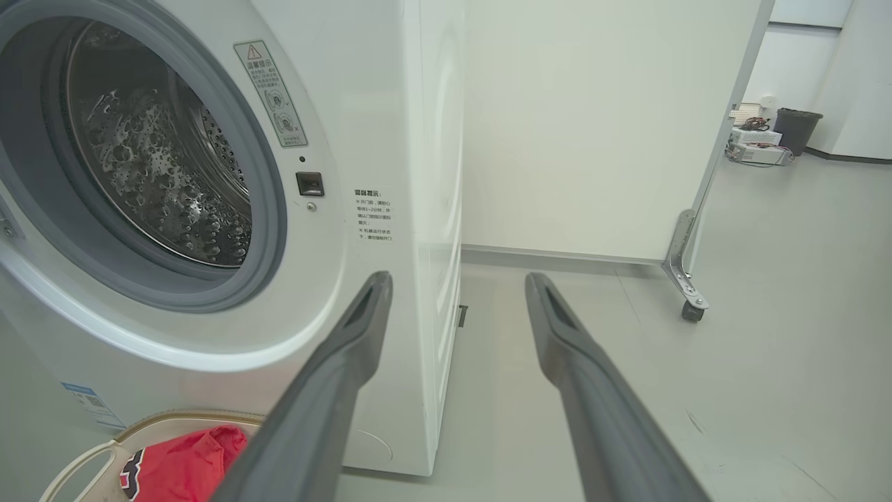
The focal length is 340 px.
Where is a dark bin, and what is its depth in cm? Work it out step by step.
Pixel: (794, 127)
Edge pixels: (776, 118), (810, 136)
Size in pixels = √((810 − 776)² + (136 − 118)²) = 38 px
Actual size ≈ 27.3 cm
Distance from the camera = focal length × actual size ÷ size in pixels = 340 × 27.3 ÷ 38 = 244.3 cm
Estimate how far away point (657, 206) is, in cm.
83.1
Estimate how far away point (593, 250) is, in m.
0.917
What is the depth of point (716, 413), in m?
0.592
